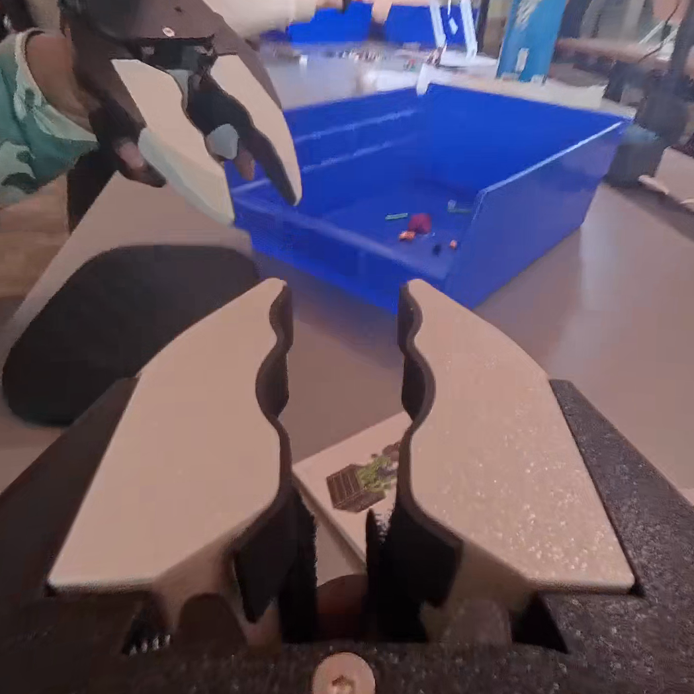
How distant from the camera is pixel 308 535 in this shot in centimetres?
22.3

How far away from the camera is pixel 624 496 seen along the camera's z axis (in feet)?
0.245

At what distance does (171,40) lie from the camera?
0.863 ft

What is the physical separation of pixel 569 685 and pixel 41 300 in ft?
1.290

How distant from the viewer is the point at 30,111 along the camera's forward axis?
30.4cm

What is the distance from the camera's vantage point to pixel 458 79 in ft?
2.854

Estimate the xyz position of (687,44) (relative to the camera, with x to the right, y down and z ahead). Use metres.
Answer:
(0.545, -0.486, 0.819)

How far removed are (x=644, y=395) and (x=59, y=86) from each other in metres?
0.373

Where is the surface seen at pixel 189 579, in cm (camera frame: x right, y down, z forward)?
(-1.9, 2.8, 6.6)

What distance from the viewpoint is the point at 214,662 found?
5.4cm

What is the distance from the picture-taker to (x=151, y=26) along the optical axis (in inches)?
10.20

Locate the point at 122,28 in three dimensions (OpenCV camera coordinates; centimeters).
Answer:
(-10.8, -15.5, 25.0)

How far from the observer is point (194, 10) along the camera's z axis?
0.279 m

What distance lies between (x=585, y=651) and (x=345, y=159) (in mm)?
479

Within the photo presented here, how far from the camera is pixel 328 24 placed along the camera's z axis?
1434mm

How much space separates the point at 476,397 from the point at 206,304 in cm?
27.4
